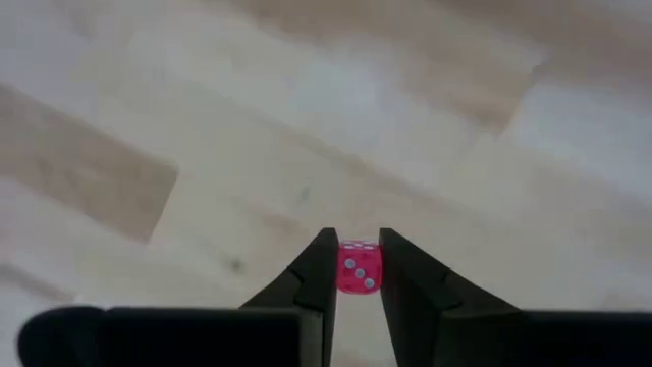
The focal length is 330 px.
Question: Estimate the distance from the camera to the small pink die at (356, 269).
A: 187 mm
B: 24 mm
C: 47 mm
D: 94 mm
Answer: D: 94 mm

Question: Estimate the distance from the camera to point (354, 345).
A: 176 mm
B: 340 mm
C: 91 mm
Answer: A: 176 mm

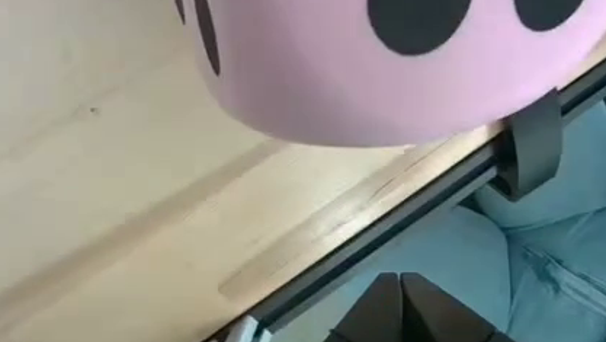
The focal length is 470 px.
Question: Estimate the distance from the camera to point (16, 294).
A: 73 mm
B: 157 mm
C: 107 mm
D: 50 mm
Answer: B: 157 mm

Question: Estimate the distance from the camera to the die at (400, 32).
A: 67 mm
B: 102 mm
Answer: A: 67 mm

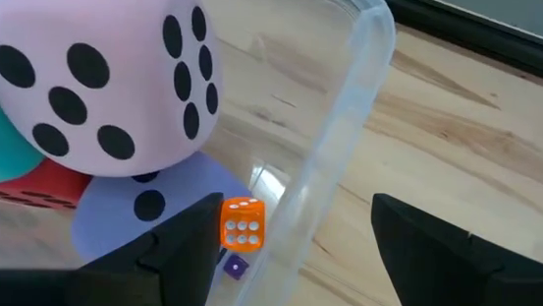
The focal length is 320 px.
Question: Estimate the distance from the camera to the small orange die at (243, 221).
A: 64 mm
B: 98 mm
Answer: B: 98 mm

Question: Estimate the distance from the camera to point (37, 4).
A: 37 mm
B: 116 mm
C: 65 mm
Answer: B: 116 mm

